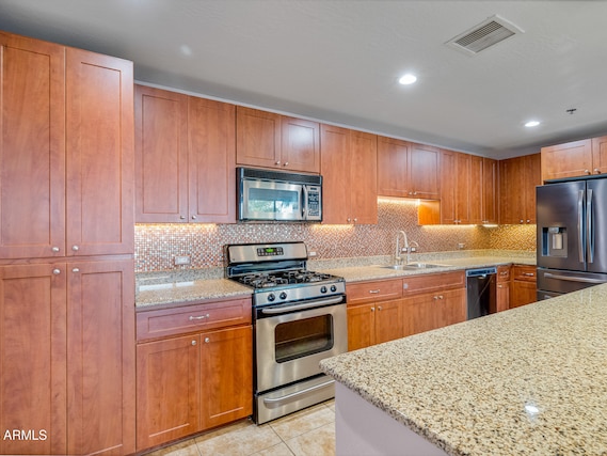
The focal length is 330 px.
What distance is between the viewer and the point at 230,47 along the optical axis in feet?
6.59

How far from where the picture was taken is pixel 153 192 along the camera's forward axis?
2.29m

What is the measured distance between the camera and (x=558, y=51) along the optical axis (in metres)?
1.99

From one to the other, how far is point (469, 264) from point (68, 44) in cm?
409

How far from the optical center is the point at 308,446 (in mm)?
2015

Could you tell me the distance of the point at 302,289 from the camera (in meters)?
2.43

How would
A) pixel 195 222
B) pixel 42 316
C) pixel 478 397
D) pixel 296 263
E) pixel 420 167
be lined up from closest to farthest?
1. pixel 478 397
2. pixel 42 316
3. pixel 195 222
4. pixel 296 263
5. pixel 420 167

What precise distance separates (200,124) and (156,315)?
1.39 metres

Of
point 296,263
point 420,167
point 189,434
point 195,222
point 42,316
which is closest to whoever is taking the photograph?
point 42,316

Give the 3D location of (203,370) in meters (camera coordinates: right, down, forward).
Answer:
(-0.64, 0.91, 2.10)

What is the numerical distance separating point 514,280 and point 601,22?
307 centimetres

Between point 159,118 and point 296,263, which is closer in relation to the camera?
point 159,118

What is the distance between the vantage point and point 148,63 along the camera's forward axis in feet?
7.25

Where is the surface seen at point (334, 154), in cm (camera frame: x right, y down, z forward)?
(30, -70, 309)

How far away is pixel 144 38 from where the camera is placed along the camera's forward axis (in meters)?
1.93

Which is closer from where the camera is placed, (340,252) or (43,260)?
(43,260)

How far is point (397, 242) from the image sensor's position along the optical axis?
12.3ft

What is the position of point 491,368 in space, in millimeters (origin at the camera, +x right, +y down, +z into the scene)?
(528, 395, 901)

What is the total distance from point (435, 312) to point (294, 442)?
1.95 m

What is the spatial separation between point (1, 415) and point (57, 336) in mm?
413

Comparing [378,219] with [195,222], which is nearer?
[195,222]

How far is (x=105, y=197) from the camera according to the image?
186 centimetres

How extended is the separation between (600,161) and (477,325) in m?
3.39
